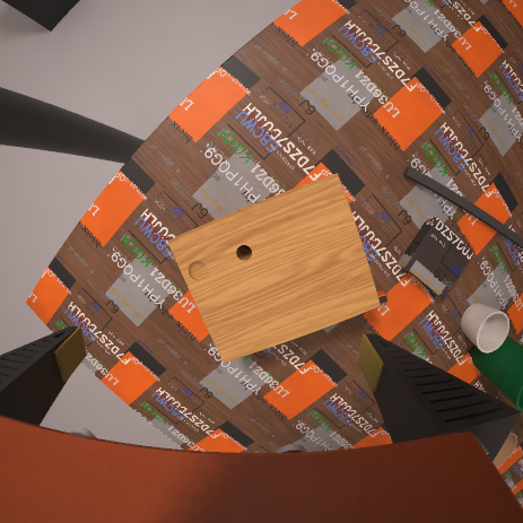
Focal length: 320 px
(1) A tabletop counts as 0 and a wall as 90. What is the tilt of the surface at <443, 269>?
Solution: about 0°
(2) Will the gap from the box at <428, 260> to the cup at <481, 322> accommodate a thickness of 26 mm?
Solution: yes
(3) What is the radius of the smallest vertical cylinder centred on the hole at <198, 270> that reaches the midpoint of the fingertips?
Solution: about 44 mm
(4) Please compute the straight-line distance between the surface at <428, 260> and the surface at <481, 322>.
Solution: about 100 mm
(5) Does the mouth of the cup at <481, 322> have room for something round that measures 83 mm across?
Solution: no
